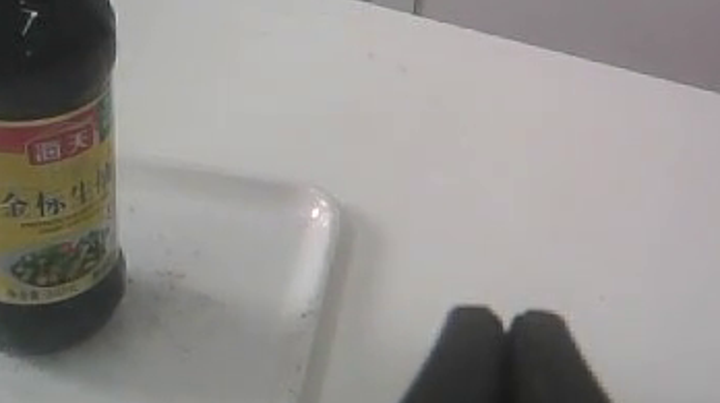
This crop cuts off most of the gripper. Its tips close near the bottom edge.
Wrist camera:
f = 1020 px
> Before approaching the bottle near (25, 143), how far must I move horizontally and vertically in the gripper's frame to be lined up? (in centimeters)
left by 17.5; down by 7.0
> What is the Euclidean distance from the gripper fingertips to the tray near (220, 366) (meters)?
0.374
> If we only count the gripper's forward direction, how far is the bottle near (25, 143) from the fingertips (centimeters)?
25.4
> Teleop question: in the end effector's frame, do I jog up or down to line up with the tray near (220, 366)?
down
